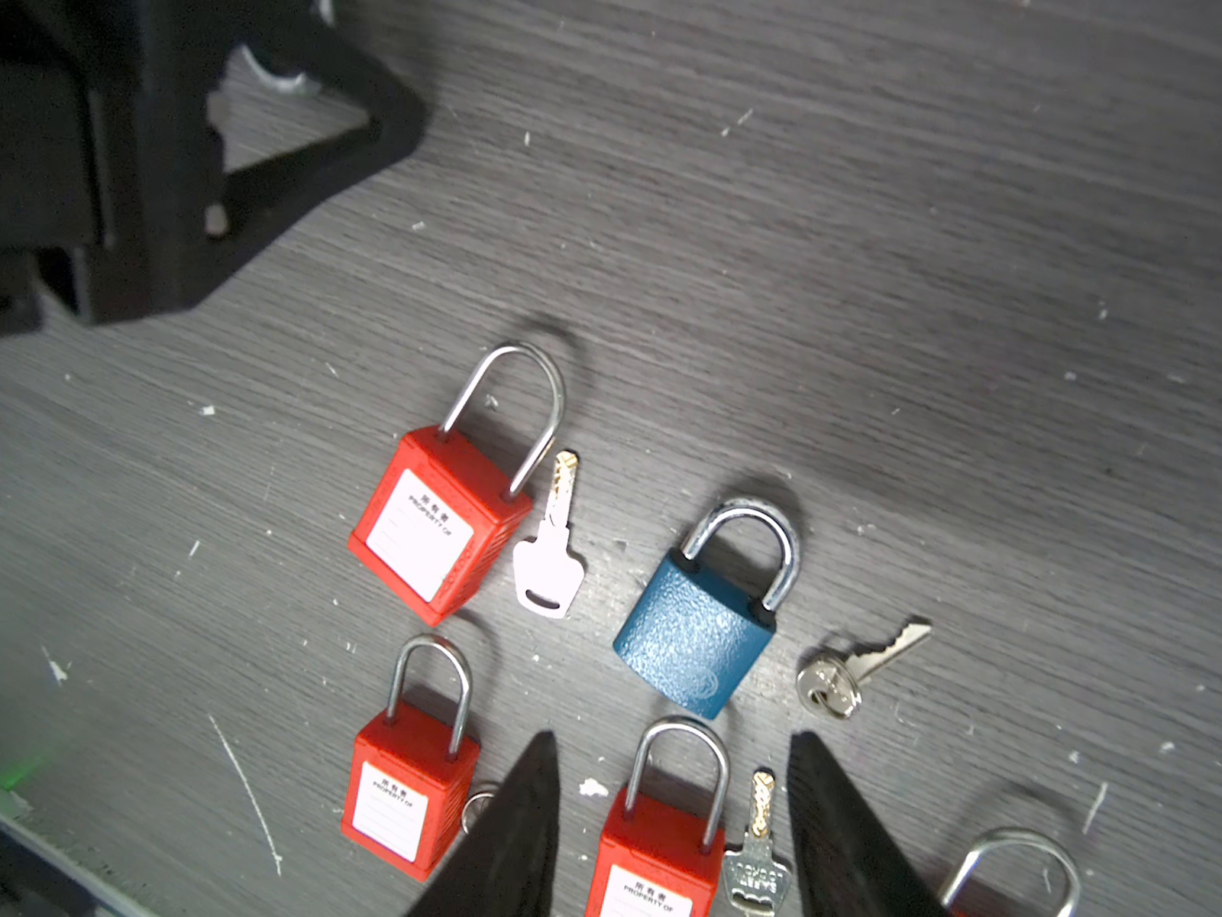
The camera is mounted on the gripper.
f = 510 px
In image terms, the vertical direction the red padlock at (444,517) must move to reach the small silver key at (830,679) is down.
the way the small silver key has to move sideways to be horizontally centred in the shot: left.
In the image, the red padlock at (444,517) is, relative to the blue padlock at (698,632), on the left.
